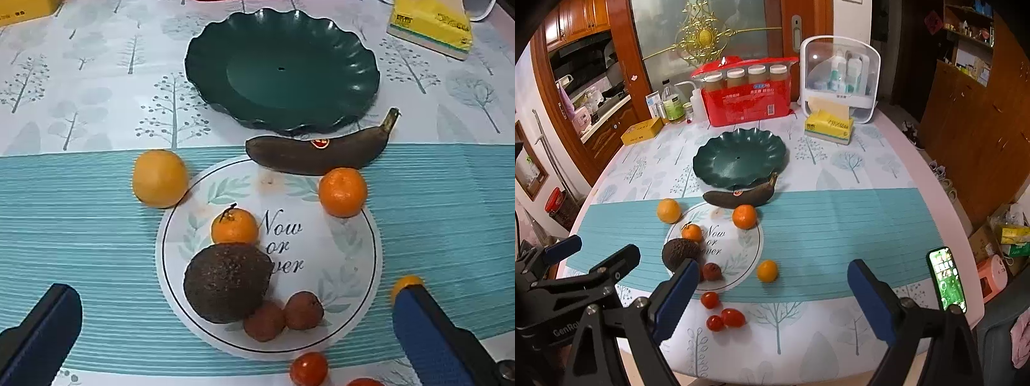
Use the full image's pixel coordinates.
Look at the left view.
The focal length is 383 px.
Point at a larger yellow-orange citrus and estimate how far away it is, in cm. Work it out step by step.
Location: (160, 178)
Edge pixels: (132, 179), (191, 179)
Span in the image = 191 - 132 = 59 px
Real span: about 5.2 cm
Depth = focal length * real span / span in the image = 383 * 5.2 / 59 = 33.8 cm
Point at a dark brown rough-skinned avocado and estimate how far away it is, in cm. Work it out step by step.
Location: (227, 283)
Edge pixels: (183, 283), (269, 283)
Span in the image = 269 - 183 = 86 px
Real span: about 6.3 cm
Depth = focal length * real span / span in the image = 383 * 6.3 / 86 = 28.1 cm
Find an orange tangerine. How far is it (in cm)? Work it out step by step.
Location: (342, 190)
Edge pixels: (343, 167), (343, 218)
Span in the image = 218 - 167 = 51 px
Real span: about 4.6 cm
Depth = focal length * real span / span in the image = 383 * 4.6 / 51 = 34.5 cm
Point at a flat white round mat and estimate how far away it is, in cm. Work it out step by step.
Location: (352, 257)
Edge pixels: (158, 228), (374, 299)
Span in the image = sqrt((374 - 158)^2 + (299 - 228)^2) = 227 px
Real span: about 20.2 cm
Depth = focal length * real span / span in the image = 383 * 20.2 / 227 = 34.1 cm
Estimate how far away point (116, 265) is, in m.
0.32
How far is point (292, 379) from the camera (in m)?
0.25
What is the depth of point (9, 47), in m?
0.54
